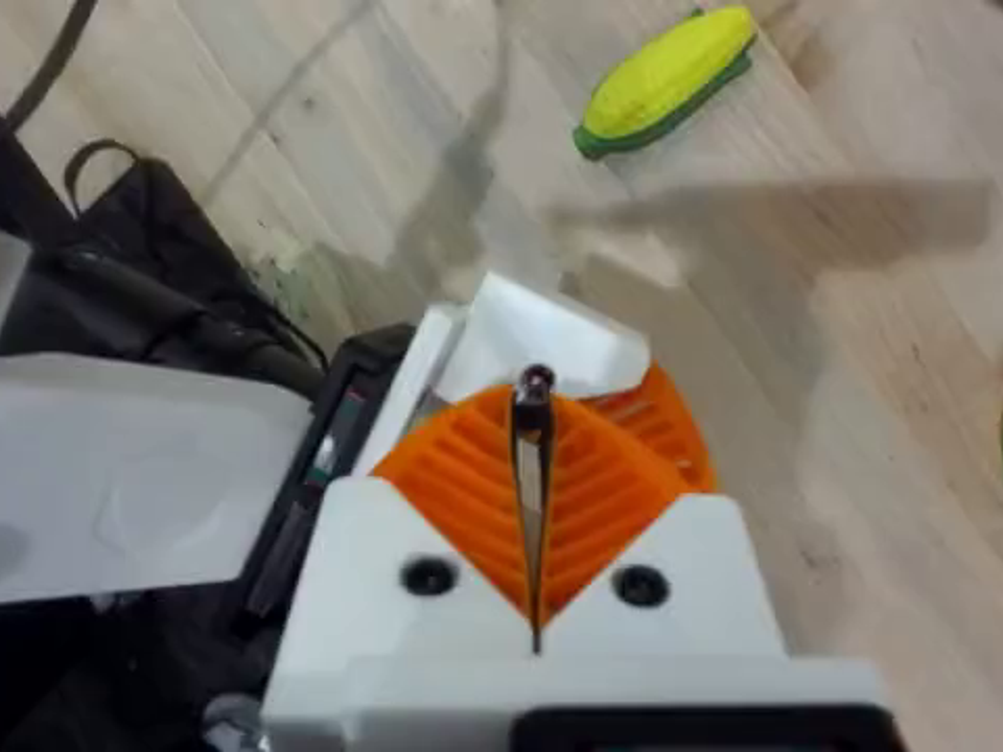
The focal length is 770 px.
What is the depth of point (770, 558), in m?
0.395
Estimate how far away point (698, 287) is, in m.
0.374
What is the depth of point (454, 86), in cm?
37.9
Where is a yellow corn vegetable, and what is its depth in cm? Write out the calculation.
Pixel: (669, 76)
Opposite edges: (641, 48), (689, 116)
Apparent span = sqrt((689 - 641)**2 + (116 - 48)**2) = 83 px
Physical span ~ 3.7 cm
Depth = focal length * physical span / apparent span = 770 * 3.7 / 83 = 34.3 cm
